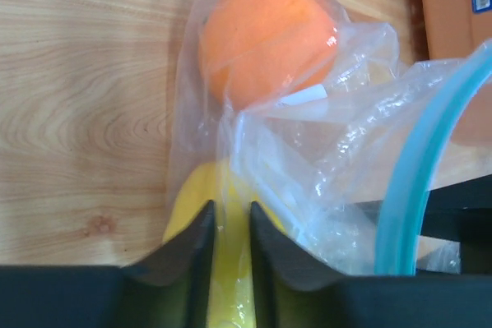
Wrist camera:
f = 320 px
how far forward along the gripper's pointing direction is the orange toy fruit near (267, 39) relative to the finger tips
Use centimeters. 8.2 cm or so.
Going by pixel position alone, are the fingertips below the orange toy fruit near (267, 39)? Yes.
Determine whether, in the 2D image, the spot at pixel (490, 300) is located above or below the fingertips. In the 2D image, the spot at pixel (490, 300) is below the fingertips.
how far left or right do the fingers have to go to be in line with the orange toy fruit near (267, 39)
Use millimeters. It comes to 19 mm to the right.
